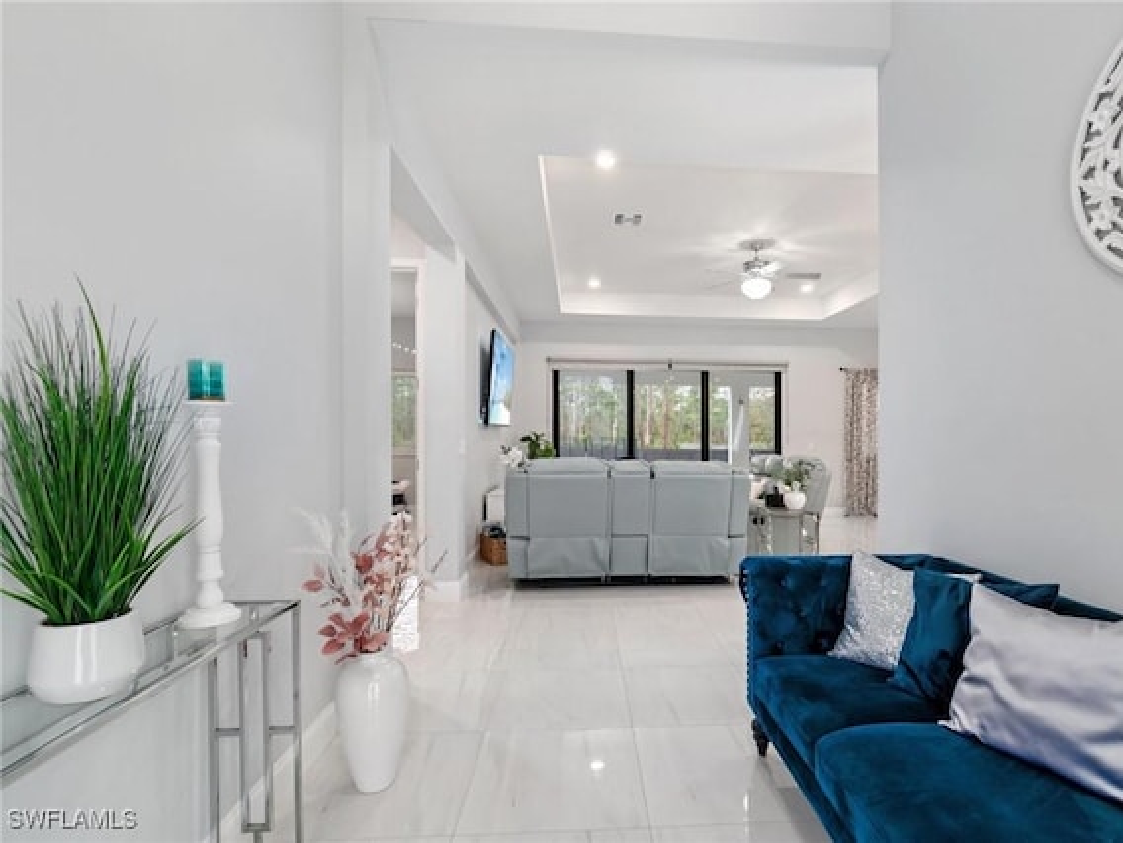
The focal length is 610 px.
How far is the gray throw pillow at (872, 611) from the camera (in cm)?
196.9
